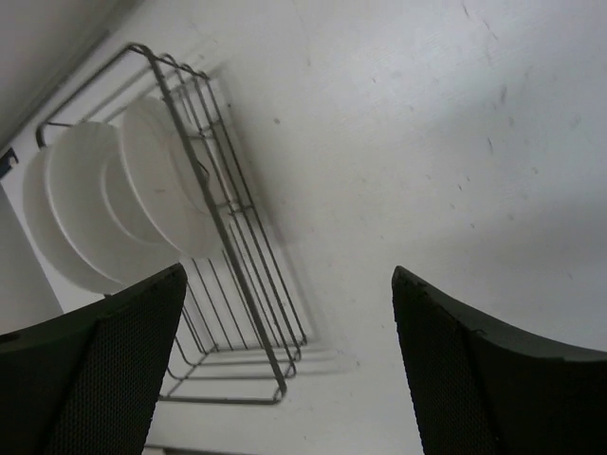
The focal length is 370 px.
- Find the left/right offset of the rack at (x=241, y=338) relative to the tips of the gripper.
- left: 9.0 cm
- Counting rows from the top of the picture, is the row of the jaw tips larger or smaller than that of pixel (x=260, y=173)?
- larger
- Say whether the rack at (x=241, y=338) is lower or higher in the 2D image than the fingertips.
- lower
